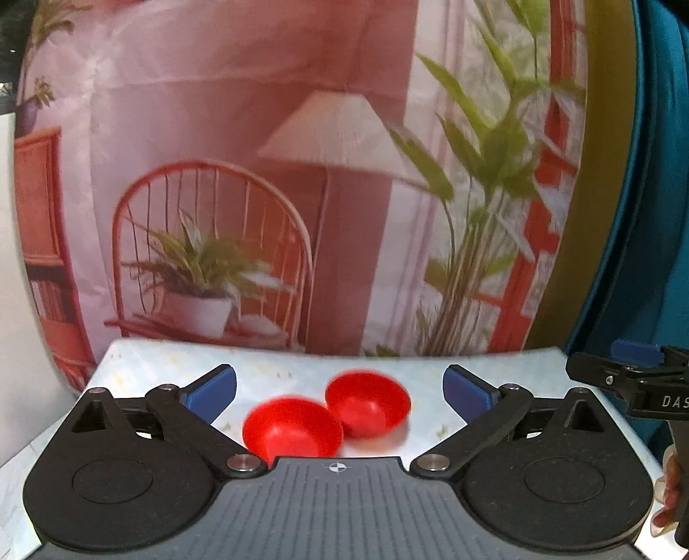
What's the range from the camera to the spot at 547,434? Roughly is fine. Approx. 61 mm
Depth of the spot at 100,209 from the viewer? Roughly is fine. Approx. 489 mm
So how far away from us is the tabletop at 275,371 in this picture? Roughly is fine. Approx. 514 mm
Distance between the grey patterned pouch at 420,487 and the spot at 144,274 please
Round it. Grey patterned pouch not found
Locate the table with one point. 150,362
